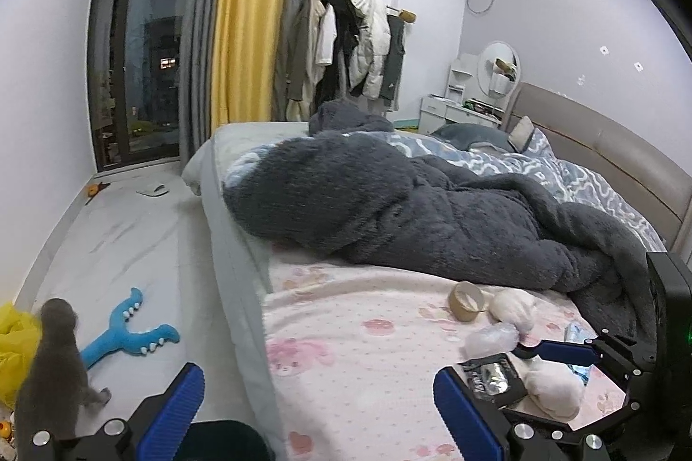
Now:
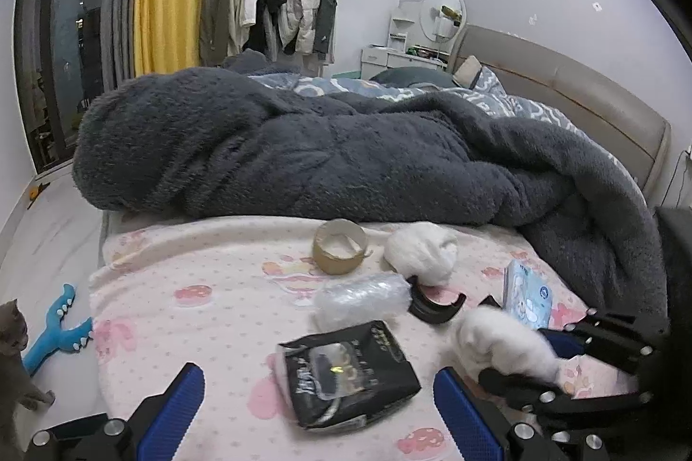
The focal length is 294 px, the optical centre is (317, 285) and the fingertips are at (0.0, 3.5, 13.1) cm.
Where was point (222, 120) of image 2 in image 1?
[394, 190]
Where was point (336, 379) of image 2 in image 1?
[495, 384]
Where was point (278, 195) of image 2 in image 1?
[424, 256]
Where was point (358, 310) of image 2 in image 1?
[495, 345]
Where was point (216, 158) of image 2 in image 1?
[385, 220]
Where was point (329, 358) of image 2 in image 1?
[490, 371]
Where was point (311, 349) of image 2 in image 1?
[481, 366]
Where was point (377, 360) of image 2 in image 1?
[506, 375]
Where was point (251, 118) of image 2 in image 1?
[409, 192]
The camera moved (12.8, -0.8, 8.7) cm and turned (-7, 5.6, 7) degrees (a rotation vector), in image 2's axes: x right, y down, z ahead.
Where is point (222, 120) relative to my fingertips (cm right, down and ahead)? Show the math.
In image 1: (394, 190)
Lens distortion: too large to triangulate
Depth ~ 22.6 cm
Right of the camera ~ -8.6 cm
Down from the camera ~ -15.1 cm
From the fingertips = (right, down, depth) - fingertips = (-8.6, -15.1, 22.6) - (0.0, 3.5, 13.1) = (-8.6, -18.6, 9.5) cm
Between the fingers? no
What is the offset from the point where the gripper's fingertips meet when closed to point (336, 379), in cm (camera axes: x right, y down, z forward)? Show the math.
In image 1: (495, 384)
Lens distortion: too large to triangulate
Depth ~ 14.2 cm
Right of the camera ~ 0.9 cm
Down from the camera ~ 4.7 cm
From the fingertips = (right, down, depth) - fingertips = (0.9, 4.7, 14.2) - (0.0, 3.5, 13.1) = (0.9, 1.2, 1.1) cm
Between the fingers? maybe
